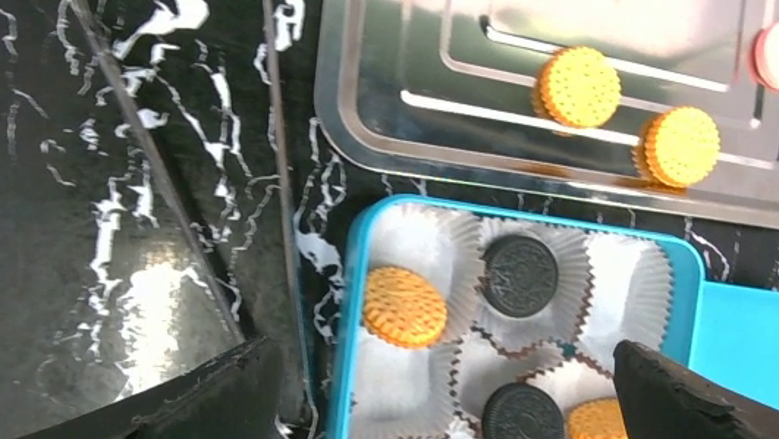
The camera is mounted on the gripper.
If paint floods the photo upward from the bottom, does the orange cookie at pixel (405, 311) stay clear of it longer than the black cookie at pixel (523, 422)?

yes

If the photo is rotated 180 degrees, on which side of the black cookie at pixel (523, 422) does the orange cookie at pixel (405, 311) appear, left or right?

right

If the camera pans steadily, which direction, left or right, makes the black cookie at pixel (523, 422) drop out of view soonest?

left

